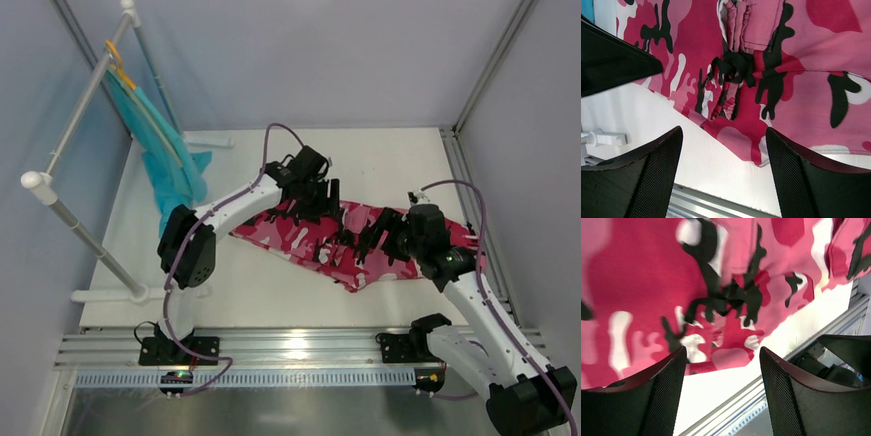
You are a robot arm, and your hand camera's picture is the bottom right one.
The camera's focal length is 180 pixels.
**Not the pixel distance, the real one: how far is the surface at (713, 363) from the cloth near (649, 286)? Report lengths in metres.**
About 0.16m.

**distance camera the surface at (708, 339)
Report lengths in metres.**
About 0.25m.

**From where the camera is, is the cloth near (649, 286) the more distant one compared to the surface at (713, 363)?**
No.

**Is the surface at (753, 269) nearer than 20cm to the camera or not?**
No.

